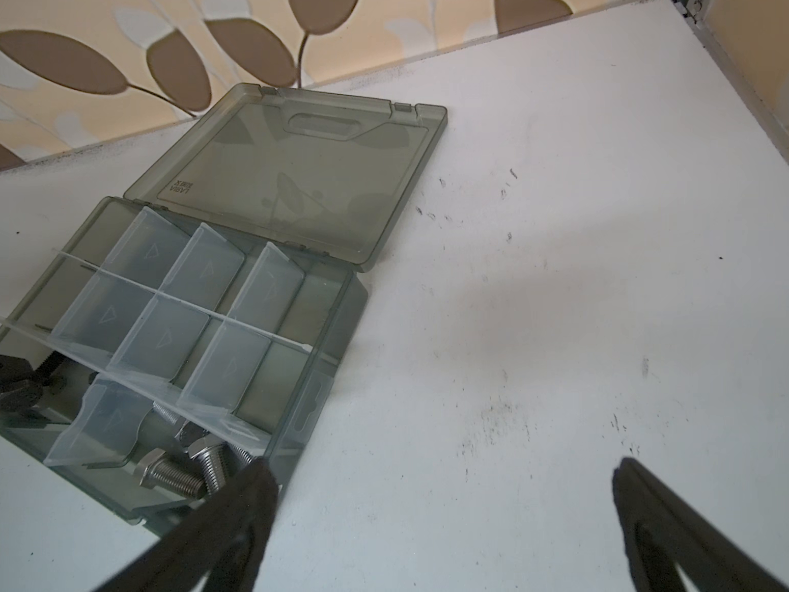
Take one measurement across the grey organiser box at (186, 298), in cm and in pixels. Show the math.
Actual size ≈ 42.7 cm
Opposite edges: (99, 500), (278, 88)
Size in the image = √((278 − 99)² + (500 − 88)²) = 449 px
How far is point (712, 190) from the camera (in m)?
0.295
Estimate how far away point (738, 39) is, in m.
0.400
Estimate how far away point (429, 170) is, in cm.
35.6
